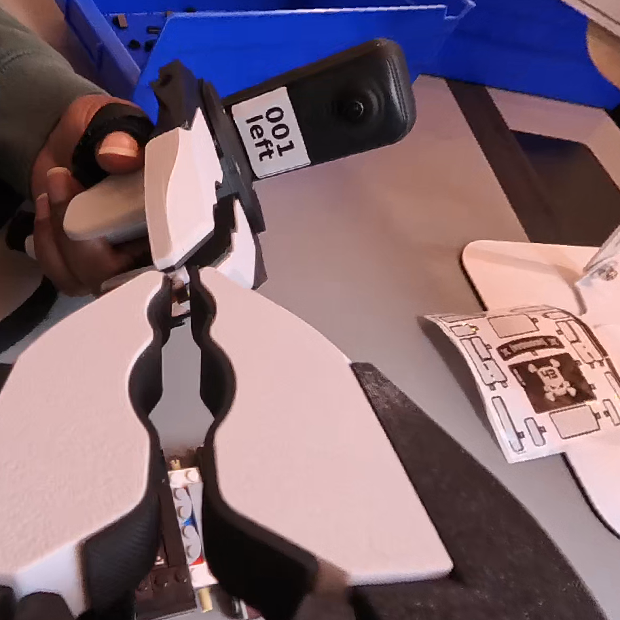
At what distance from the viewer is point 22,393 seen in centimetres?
8.1

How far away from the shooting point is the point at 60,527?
63mm

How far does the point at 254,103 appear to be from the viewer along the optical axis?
0.265 meters

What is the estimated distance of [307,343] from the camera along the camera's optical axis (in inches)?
4.09

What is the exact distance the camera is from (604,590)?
12.45 inches

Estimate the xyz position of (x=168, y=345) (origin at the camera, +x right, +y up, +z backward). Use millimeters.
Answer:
(-84, -20, -300)

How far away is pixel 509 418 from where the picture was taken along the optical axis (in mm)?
353

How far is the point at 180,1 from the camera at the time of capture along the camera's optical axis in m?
0.531

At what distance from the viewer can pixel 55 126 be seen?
0.865 feet

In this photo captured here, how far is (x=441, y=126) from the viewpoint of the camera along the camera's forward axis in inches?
22.33
